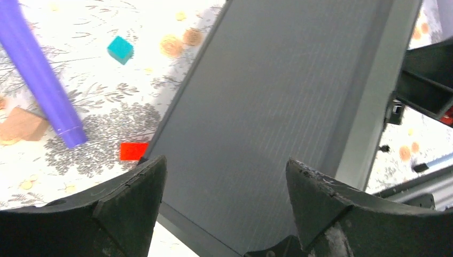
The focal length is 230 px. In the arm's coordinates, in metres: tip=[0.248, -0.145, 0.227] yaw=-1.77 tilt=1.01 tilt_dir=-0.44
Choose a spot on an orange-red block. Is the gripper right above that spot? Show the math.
Orange-red block: at (132, 150)
Spot straight below the gripper: (189, 156)
Offset right in the picture ≈ -0.062 m
Offset up in the picture ≈ 0.008 m
Picture right, in the arm's axes = (cos(yaw), sin(yaw)) = (cos(-1.77), sin(-1.77)) = (-0.198, -0.980)
Picture up, in the arm's axes = (-sin(yaw), cos(yaw)) = (0.980, -0.198)
Move = offset right · picture right + offset up · picture up = -0.062 · (-0.198, -0.980) + 0.008 · (0.980, -0.198) = (0.020, 0.059) m
Target = tip + move = (0.248, -0.145) + (0.020, 0.059) = (0.268, -0.086) m
Distance to move = √(0.020² + 0.059²) = 0.062 m
Lined up (within 0.02 m)? 0.062 ≥ 0.02, so no
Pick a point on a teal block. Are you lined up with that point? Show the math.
Teal block: at (120, 48)
Spot straight below the gripper: (189, 156)
Offset right in the picture ≈ -0.081 m
Offset up in the picture ≈ 0.146 m
Picture right, in the arm's axes = (cos(yaw), sin(yaw)) = (cos(-1.77), sin(-1.77)) = (-0.198, -0.980)
Picture up, in the arm's axes = (-sin(yaw), cos(yaw)) = (0.980, -0.198)
Move = offset right · picture right + offset up · picture up = -0.081 · (-0.198, -0.980) + 0.146 · (0.980, -0.198) = (0.159, 0.050) m
Target = tip + move = (0.248, -0.145) + (0.159, 0.050) = (0.407, -0.095) m
Distance to move = √(0.159² + 0.050²) = 0.167 m
Lined up (within 0.02 m)? 0.167 ≥ 0.02, so no
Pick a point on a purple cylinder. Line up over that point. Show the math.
Purple cylinder: at (17, 41)
Spot straight below the gripper: (189, 156)
Offset right in the picture ≈ -0.188 m
Offset up in the picture ≈ 0.132 m
Picture right, in the arm's axes = (cos(yaw), sin(yaw)) = (cos(-1.77), sin(-1.77)) = (-0.198, -0.980)
Picture up, in the arm's axes = (-sin(yaw), cos(yaw)) = (0.980, -0.198)
Move = offset right · picture right + offset up · picture up = -0.188 · (-0.198, -0.980) + 0.132 · (0.980, -0.198) = (0.167, 0.158) m
Target = tip + move = (0.248, -0.145) + (0.167, 0.158) = (0.415, 0.013) m
Distance to move = √(0.167² + 0.158²) = 0.230 m
Lined up before the move (within 0.02 m)? 0.230 ≥ 0.02, so no
